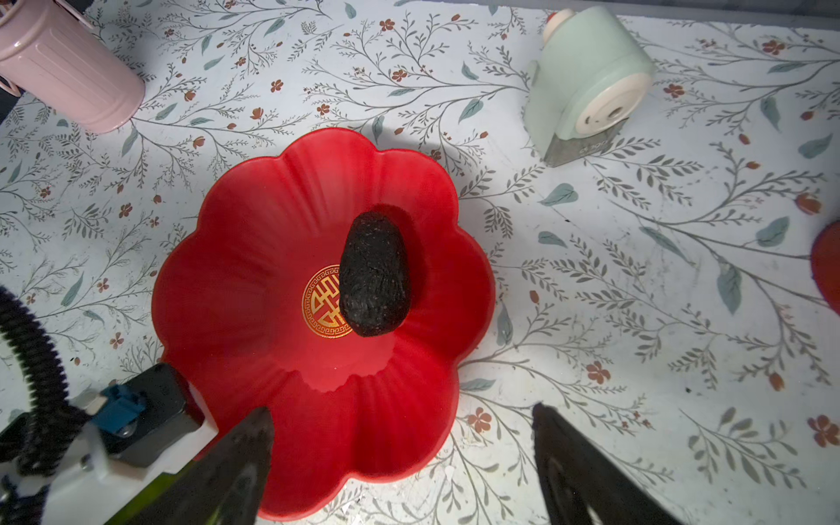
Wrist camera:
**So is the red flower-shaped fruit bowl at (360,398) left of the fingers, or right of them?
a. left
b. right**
a

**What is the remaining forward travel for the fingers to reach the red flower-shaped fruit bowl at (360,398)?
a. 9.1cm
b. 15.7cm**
a

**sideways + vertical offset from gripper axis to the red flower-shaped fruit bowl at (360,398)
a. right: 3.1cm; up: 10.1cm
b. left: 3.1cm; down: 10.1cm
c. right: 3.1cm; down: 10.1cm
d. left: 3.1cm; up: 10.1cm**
b

